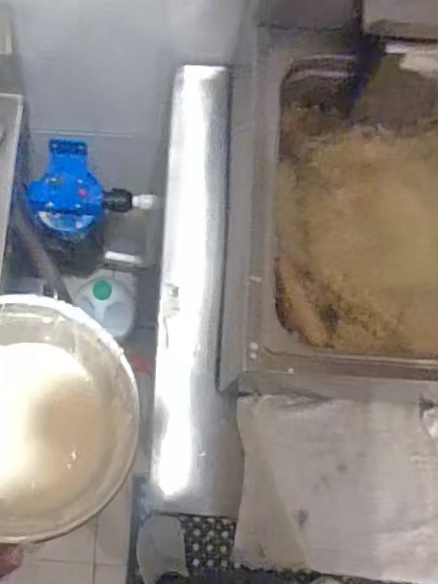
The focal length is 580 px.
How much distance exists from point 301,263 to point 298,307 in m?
0.048

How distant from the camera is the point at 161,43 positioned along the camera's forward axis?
2.654 feet

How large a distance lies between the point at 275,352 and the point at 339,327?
0.107m

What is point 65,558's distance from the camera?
1314mm

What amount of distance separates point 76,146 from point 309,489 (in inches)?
28.14

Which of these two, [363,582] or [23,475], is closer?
[23,475]

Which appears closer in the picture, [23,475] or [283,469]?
[23,475]

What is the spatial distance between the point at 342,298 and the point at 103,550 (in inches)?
41.22

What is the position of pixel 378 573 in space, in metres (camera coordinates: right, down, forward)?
(0.179, 0.320, 0.660)

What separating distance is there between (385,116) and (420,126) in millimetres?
40

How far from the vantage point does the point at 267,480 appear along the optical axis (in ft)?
2.235

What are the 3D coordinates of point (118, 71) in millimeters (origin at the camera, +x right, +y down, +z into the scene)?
(-148, -308, 870)

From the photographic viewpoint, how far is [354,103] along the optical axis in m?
0.702

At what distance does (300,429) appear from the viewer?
0.704 metres

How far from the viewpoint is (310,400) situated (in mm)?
722

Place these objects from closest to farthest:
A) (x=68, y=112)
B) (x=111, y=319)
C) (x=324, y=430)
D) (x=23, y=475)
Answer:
(x=23, y=475)
(x=324, y=430)
(x=68, y=112)
(x=111, y=319)

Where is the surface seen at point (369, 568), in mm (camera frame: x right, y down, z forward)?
(169, 316, 661)

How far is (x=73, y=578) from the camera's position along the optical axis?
1309 millimetres

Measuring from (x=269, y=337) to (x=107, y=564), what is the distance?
1.075m

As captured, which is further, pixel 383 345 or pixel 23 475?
pixel 383 345

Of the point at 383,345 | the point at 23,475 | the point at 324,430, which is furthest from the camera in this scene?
the point at 324,430

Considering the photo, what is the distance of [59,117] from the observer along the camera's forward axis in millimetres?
995

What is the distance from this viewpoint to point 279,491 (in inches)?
26.75
